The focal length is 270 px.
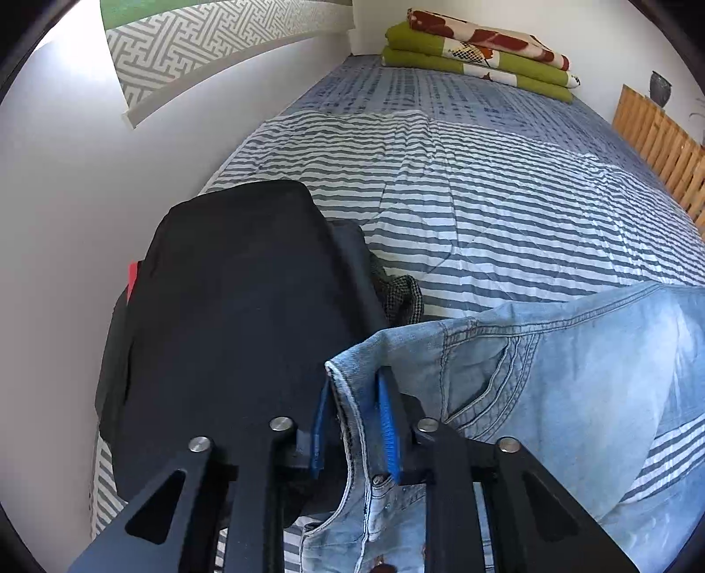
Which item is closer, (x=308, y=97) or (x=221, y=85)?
(x=221, y=85)

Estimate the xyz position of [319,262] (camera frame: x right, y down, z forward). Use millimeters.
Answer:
(-23, -25, 187)

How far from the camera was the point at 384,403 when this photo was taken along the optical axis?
0.301 ft

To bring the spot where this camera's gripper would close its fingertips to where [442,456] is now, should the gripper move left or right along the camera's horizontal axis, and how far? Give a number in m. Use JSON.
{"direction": "right", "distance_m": 0.024}

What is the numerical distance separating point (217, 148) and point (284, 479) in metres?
0.59

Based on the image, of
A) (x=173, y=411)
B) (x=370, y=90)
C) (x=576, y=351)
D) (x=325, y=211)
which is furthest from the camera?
(x=370, y=90)

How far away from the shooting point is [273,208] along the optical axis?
0.727ft

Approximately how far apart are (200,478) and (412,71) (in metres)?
1.27

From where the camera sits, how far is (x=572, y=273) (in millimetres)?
267

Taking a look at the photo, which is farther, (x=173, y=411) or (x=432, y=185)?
(x=432, y=185)

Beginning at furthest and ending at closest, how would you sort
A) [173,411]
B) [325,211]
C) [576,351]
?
[325,211] > [576,351] > [173,411]

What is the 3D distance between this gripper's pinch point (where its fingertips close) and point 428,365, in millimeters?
50

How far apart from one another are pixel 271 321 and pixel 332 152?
398 millimetres

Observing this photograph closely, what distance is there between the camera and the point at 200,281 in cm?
18.0

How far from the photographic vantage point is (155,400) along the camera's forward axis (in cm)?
13.1

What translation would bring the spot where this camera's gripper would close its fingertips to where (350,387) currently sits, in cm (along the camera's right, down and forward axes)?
(0.0, 0.0, -2.9)

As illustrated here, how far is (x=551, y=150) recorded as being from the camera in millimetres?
422

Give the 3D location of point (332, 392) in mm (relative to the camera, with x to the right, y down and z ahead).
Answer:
(-7, 37, 101)

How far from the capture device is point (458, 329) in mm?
170

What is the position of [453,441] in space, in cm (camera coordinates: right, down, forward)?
(2.8, 4.0, 6.5)

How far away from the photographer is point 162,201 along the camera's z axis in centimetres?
35.1

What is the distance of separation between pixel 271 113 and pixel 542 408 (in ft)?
2.67

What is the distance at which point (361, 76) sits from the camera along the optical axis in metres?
0.78

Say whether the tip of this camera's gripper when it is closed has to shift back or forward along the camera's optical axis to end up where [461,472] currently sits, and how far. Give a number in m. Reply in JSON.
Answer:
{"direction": "back", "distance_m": 0.077}

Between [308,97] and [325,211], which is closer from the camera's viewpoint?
[325,211]

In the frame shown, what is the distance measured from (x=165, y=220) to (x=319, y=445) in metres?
0.27

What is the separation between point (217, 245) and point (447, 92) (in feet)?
2.76
